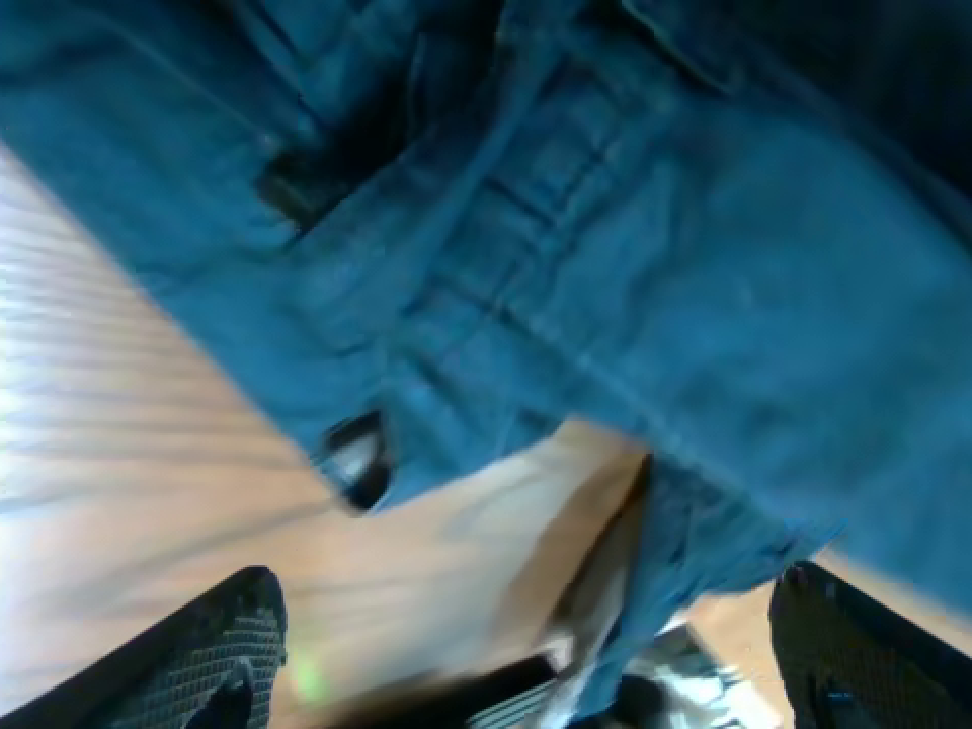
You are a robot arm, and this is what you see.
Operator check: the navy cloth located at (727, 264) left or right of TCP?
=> Right.
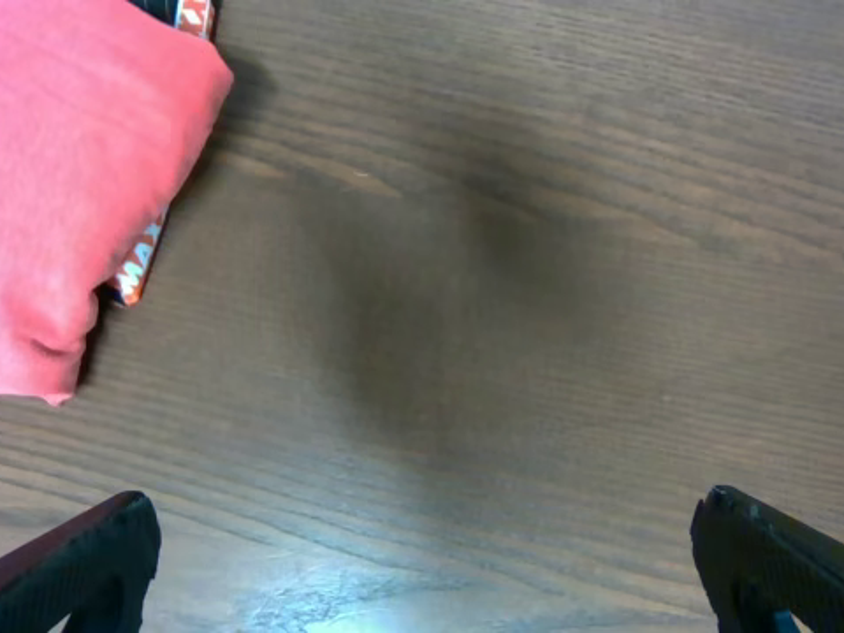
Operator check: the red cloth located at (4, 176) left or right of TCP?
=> Left.
